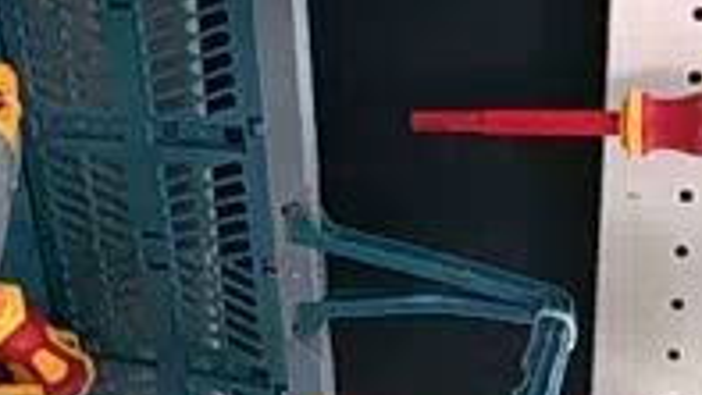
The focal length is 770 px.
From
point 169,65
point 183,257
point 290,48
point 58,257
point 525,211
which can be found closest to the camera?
point 290,48

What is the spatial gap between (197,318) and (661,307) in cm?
22.8

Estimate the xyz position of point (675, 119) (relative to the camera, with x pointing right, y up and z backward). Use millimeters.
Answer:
(118, 28, -269)

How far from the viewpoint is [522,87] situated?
0.416m

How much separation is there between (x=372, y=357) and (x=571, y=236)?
0.531ft

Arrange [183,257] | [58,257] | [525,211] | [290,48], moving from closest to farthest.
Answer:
[290,48] < [183,257] < [58,257] < [525,211]

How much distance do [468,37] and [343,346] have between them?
0.227 metres

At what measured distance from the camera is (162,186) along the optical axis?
0.360 m

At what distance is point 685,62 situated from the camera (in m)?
0.334

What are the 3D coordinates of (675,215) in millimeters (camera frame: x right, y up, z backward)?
(157, -9, -361)

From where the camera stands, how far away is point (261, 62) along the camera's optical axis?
1.029 feet

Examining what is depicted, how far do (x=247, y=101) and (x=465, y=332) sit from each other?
23.4 centimetres

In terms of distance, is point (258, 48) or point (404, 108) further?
point (404, 108)

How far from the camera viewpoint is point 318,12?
44.9 centimetres

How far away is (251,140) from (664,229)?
0.661 ft

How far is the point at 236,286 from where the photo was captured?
14.30 inches

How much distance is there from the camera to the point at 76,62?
35.3 cm

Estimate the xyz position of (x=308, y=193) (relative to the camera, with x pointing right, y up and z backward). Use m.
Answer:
(-0.017, 0.002, -0.329)

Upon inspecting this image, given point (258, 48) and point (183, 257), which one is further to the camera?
point (183, 257)

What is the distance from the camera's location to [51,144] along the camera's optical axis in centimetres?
37.8

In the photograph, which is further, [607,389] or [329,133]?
[329,133]

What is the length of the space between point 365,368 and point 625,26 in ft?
0.956

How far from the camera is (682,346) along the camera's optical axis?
383 mm
